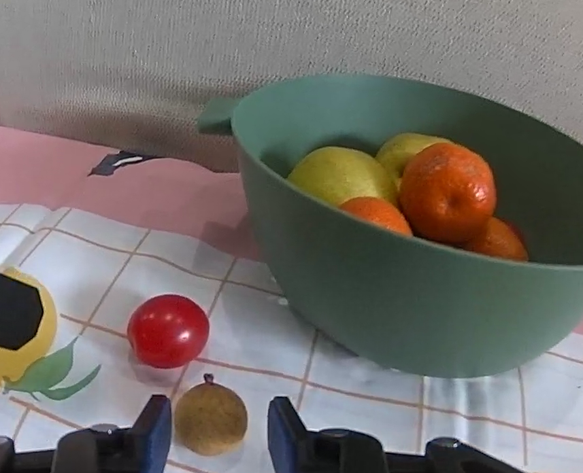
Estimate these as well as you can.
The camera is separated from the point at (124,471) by 8.8 centimeters.
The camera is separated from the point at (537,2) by 29.5 centimeters.
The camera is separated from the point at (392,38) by 31.9 centimeters.
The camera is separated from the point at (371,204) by 19.5 centimeters.
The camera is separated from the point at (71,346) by 19.9 centimeters.
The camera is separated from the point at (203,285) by 23.9 centimeters.
